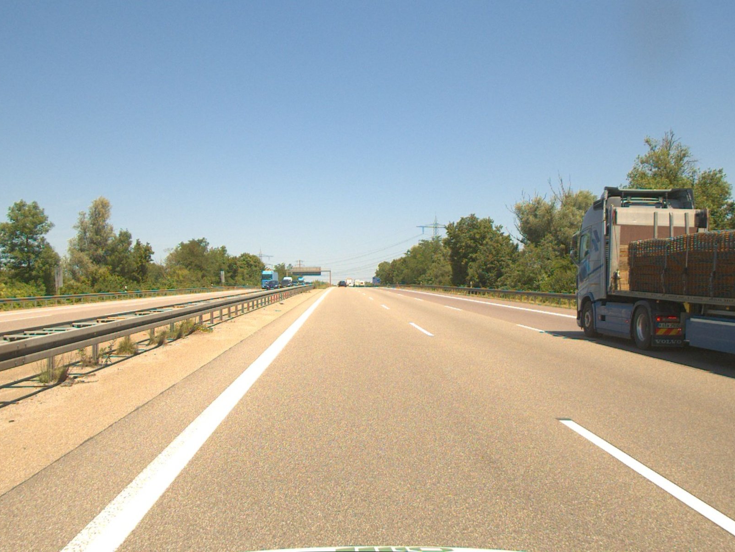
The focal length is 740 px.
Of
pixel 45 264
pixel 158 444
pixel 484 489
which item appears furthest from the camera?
pixel 45 264

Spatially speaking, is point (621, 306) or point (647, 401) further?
point (621, 306)

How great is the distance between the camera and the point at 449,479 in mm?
5699

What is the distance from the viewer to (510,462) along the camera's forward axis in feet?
20.6

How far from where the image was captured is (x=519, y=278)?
2681 inches

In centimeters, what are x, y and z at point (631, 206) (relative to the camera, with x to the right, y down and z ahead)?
(651, -162, 1838)

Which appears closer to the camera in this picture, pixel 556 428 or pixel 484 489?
pixel 484 489

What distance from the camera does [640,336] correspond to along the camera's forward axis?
17484 millimetres

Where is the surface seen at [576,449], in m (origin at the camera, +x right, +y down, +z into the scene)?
(1.90, 1.51, 6.80)

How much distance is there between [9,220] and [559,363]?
2702 inches

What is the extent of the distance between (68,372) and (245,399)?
328 cm

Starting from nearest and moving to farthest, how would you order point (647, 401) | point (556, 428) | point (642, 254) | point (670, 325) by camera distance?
1. point (556, 428)
2. point (647, 401)
3. point (670, 325)
4. point (642, 254)

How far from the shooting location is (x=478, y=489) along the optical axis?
539 centimetres

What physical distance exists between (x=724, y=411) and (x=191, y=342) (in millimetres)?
11723

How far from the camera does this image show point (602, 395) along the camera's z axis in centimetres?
996

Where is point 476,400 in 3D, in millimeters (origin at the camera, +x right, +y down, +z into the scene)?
(1365, 1492, 9340)

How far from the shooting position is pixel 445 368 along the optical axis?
12.8 m

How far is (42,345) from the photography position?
9.68 metres

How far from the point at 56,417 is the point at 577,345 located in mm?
12893

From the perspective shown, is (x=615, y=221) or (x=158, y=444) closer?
(x=158, y=444)

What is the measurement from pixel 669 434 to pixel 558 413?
4.37 feet

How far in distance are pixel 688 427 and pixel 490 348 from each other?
8.64 m

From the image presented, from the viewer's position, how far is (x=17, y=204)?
235 ft
